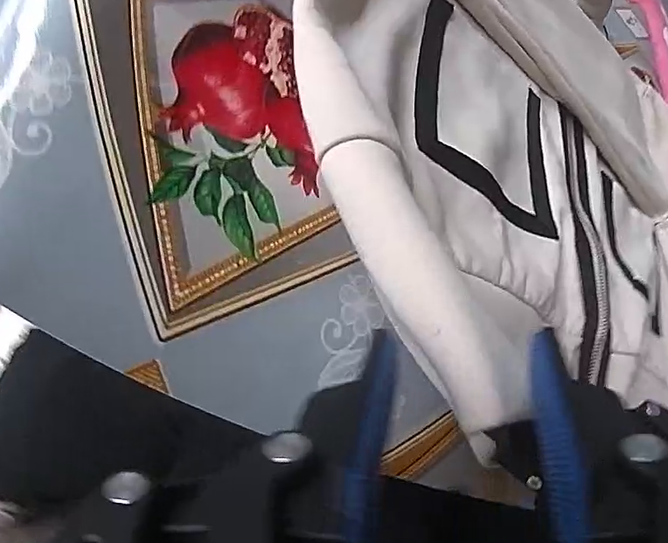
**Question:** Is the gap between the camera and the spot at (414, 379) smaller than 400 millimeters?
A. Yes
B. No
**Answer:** A.

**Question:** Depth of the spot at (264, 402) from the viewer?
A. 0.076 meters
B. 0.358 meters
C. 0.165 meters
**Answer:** C.

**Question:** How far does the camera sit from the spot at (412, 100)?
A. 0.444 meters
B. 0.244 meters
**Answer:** B.

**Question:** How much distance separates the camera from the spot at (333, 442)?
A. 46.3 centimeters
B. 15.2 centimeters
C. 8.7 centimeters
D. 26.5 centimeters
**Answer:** C.

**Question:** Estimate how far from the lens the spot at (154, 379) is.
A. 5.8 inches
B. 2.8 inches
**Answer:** A.

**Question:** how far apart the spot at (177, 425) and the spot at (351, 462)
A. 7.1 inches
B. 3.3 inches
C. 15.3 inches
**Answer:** B.

